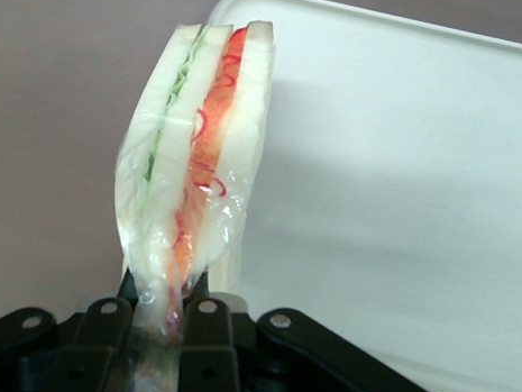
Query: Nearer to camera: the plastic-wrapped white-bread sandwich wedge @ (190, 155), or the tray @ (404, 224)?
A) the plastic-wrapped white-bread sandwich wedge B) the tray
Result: A)
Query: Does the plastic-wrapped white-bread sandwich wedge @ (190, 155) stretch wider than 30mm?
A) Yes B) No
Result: A)
